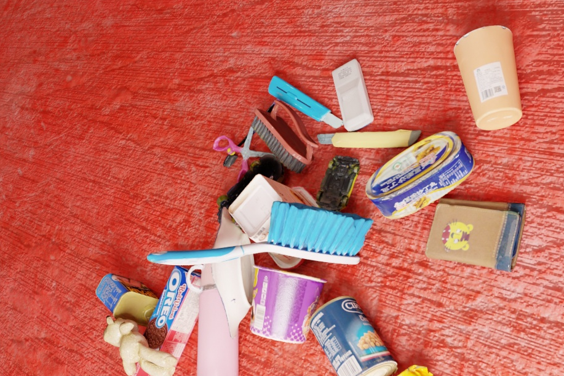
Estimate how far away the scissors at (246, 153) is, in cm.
102.5
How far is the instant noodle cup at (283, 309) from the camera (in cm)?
82.8
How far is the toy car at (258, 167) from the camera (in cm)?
97.4
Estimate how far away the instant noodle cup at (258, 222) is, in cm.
86.8
